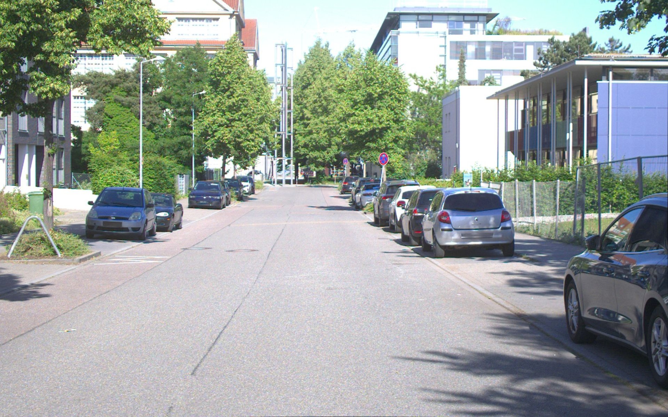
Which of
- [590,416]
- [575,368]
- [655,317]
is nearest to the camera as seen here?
[590,416]

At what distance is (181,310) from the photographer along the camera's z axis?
1521 centimetres

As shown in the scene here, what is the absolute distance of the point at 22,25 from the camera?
23.1 m

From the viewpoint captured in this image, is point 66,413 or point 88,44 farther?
point 88,44

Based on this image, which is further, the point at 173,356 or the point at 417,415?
the point at 173,356

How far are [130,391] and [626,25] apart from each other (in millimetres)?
11534

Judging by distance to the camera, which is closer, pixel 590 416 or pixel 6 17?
pixel 590 416

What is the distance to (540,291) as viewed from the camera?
1753cm

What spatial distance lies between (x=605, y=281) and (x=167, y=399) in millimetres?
4265

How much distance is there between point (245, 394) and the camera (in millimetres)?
8883

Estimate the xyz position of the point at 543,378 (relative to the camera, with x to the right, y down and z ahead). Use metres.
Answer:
(1.75, 1.43, 9.85)

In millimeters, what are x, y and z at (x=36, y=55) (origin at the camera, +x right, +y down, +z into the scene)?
(-5965, -3003, 24102)

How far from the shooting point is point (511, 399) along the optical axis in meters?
8.83

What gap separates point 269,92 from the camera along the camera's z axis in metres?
73.5

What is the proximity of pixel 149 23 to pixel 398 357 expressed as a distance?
15.6 metres

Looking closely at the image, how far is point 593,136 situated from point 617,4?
4156cm

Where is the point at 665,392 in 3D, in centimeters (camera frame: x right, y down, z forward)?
(253, 142, 904)

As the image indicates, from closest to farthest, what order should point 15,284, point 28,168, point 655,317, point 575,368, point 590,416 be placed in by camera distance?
point 590,416 < point 655,317 < point 575,368 < point 15,284 < point 28,168

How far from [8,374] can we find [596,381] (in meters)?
4.86

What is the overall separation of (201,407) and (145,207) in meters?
25.6

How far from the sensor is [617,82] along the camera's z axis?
55.1 meters

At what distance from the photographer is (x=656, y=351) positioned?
943 cm

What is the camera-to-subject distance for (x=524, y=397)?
29.2ft
